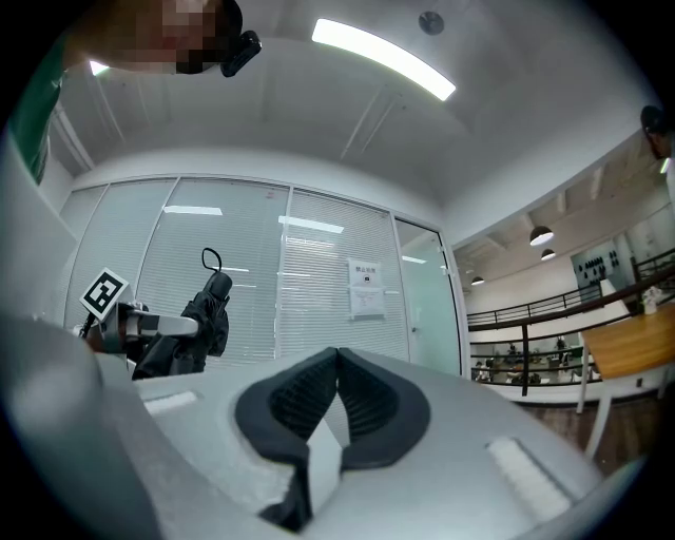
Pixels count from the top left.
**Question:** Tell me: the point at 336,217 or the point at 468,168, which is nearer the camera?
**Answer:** the point at 336,217

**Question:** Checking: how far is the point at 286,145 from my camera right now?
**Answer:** 1.51 m

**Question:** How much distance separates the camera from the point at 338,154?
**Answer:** 1.75 m

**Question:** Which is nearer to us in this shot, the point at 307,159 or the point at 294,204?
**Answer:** the point at 294,204

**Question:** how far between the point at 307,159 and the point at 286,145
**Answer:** 0.34 m

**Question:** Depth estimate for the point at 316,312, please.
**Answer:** 1.11 m

